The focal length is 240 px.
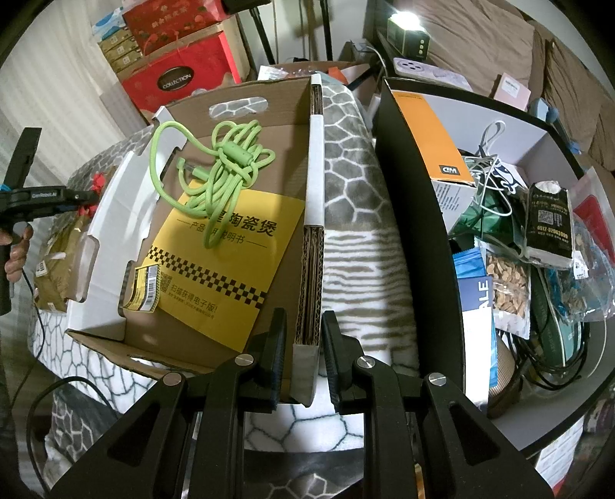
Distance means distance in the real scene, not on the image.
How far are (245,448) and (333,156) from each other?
0.251m

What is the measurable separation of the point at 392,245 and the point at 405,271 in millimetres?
22

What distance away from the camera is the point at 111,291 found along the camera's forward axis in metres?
0.149

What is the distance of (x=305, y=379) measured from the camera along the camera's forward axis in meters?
0.085

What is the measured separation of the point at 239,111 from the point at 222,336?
0.220m

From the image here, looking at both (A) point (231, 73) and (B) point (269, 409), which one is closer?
(B) point (269, 409)

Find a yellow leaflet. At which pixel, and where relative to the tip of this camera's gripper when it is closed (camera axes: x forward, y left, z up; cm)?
(215, 268), offset (3.9, 6.5, 2.6)

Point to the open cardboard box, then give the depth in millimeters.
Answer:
[315, 153], 126 millimeters

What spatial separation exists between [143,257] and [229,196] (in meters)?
0.100

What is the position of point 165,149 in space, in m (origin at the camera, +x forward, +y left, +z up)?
(0.209, 0.149, 0.116)

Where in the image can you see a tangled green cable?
(219, 169)

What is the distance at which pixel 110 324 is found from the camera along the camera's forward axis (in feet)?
0.467

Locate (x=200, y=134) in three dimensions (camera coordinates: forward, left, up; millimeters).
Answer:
(239, 122, 145)

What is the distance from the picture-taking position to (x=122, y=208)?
0.535 ft

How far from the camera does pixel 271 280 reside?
6.33 inches

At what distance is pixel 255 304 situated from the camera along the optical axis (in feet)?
0.507

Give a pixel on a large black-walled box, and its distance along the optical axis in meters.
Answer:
(415, 230), 0.147 meters

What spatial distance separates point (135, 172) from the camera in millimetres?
173

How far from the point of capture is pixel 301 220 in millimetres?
177

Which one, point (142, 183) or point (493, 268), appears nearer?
point (493, 268)

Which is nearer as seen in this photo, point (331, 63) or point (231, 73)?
point (231, 73)
